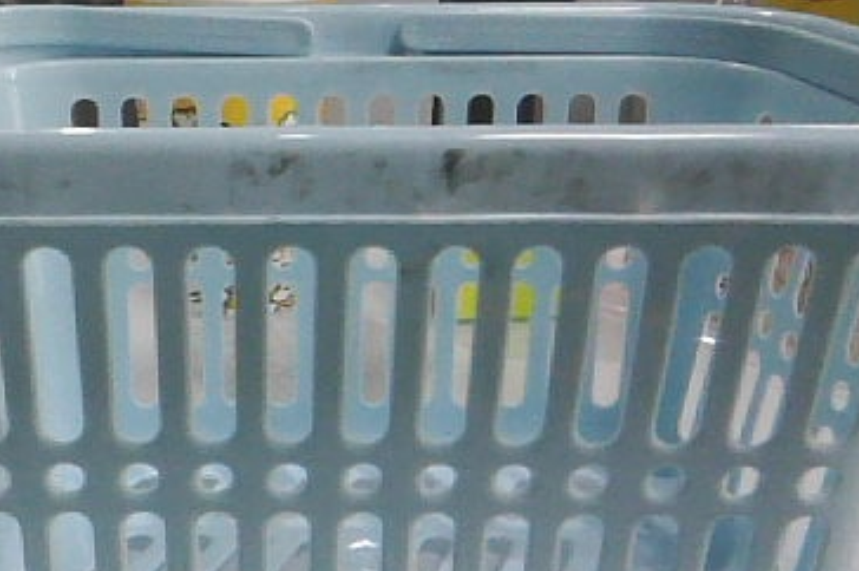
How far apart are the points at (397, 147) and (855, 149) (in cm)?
9.3
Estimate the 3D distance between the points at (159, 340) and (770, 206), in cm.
13.9
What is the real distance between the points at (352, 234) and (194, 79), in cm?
20.4
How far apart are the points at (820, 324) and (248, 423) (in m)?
0.138
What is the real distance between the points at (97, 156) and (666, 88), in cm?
28.2
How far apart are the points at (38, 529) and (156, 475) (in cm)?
3.6
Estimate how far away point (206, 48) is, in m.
0.446
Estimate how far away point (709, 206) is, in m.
0.243
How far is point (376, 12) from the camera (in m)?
0.446
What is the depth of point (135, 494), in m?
0.300
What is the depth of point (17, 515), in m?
0.302
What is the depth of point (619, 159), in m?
0.239
